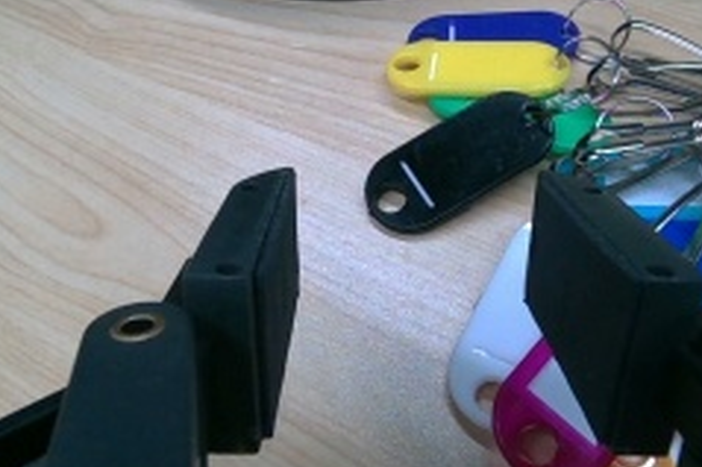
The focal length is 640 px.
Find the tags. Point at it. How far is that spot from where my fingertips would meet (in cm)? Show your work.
Where the fingertips would meet: at (413, 236), depth ≈ 11.2 cm
Tags: at (462, 163), depth ≈ 14.7 cm
Forward = object depth − fingertip depth = 14.7 − 11.2 = 3.5 cm
Right of the fingertips ≈ 1.4 cm
Down from the fingertips ≈ -1.5 cm
Distance = √(forward² + right² + down²) = √(3.5² + 1.4² + (-1.5)²) = 4.1 cm
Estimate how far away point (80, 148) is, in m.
0.17
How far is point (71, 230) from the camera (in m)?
0.15
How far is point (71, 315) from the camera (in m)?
0.14
